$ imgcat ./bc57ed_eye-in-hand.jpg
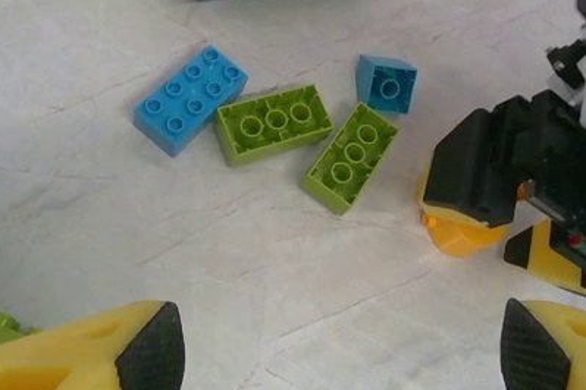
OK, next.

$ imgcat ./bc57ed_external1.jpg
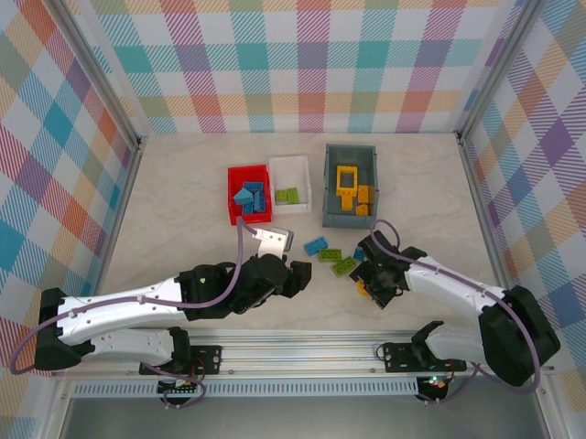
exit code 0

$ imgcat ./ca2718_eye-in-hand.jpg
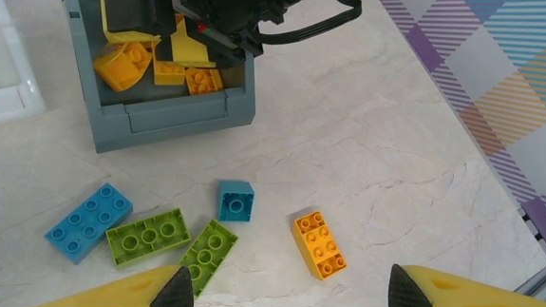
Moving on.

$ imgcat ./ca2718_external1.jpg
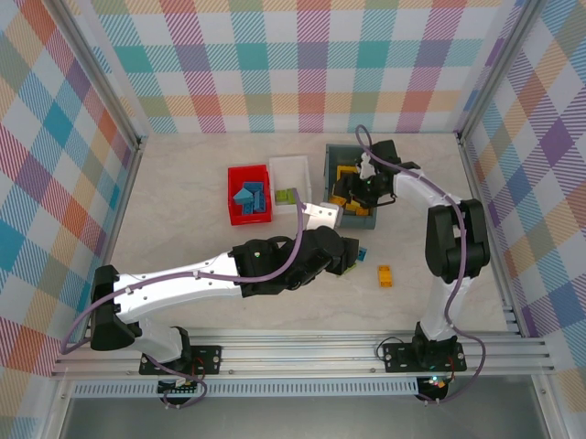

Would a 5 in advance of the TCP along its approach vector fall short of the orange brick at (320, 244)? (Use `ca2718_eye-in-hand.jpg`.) Yes
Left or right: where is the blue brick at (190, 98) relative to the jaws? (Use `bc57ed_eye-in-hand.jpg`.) Left
